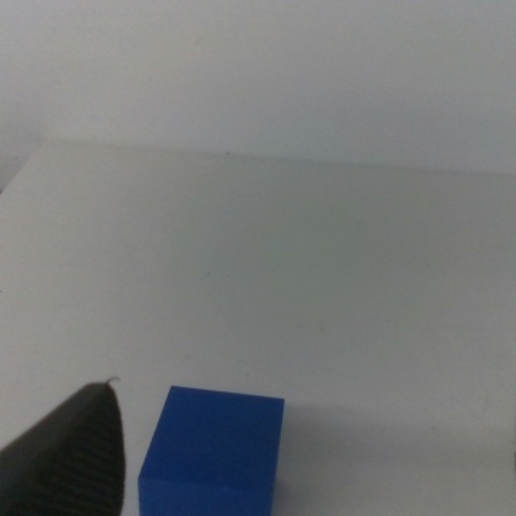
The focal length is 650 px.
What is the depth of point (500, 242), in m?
0.521
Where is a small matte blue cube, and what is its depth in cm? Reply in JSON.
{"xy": [207, 475], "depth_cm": 24.9}
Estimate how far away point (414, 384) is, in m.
0.373
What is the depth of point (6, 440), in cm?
31.8
